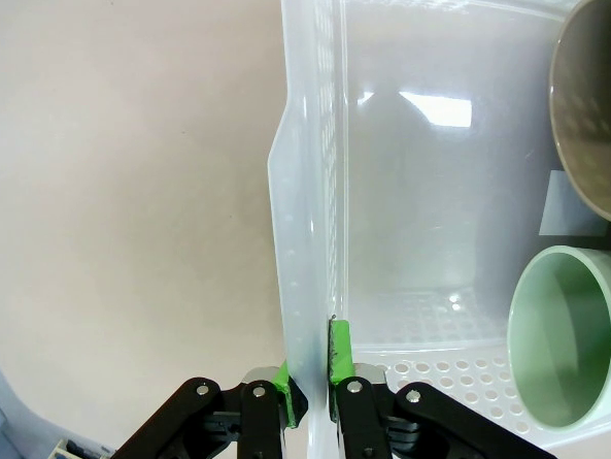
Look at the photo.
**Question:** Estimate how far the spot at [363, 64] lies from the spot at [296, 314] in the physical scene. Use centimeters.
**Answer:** 12.1 cm

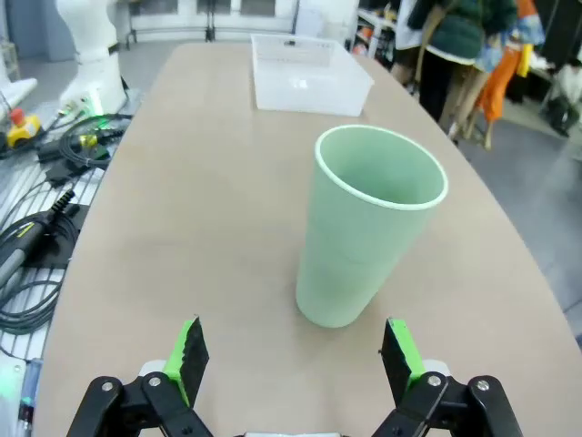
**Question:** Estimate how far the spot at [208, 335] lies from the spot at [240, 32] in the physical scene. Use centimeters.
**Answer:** 403.4 cm

